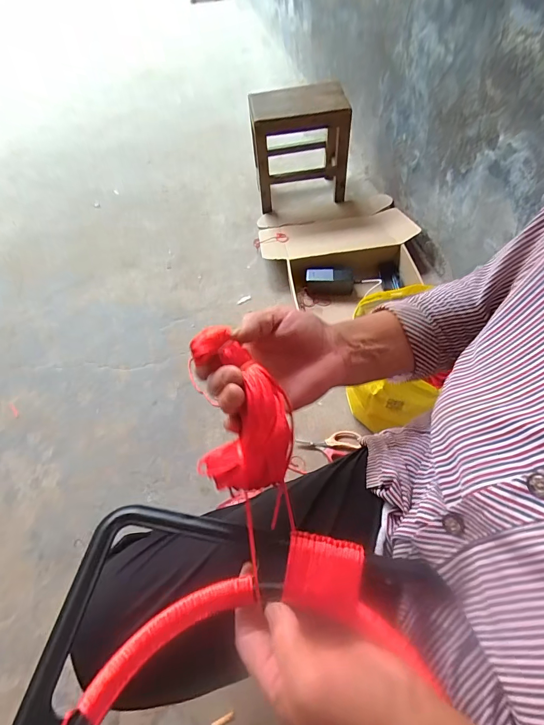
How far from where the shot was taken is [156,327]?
0.991m

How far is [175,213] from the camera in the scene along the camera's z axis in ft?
3.965

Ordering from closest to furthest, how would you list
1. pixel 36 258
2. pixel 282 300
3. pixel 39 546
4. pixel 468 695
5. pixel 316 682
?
pixel 316 682, pixel 468 695, pixel 39 546, pixel 282 300, pixel 36 258

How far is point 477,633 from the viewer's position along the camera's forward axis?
271 millimetres

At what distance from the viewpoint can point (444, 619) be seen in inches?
11.13

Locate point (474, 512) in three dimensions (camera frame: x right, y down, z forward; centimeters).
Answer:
(13.9, 10.3, 25.7)

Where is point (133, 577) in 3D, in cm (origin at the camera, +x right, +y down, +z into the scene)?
(-12.7, 19.7, 34.3)

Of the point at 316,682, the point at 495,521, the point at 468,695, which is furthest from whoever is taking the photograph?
the point at 468,695

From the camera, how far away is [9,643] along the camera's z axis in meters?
0.647

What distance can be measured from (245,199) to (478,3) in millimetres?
716

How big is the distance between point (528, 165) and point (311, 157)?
717 millimetres

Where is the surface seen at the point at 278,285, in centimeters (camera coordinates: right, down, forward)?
(2.0, -21.9, 106.3)

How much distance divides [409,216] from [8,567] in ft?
4.116

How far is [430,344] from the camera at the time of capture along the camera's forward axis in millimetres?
384

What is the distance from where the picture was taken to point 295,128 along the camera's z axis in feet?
3.262

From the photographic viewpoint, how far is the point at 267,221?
118.5 cm

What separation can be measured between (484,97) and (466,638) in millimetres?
896

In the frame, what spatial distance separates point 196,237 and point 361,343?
94.9cm

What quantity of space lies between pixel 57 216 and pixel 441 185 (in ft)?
4.052

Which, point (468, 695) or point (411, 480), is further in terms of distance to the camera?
point (411, 480)

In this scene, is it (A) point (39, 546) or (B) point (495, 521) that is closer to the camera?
(B) point (495, 521)

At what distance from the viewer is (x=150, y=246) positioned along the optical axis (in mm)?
1171

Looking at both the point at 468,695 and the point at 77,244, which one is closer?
the point at 468,695
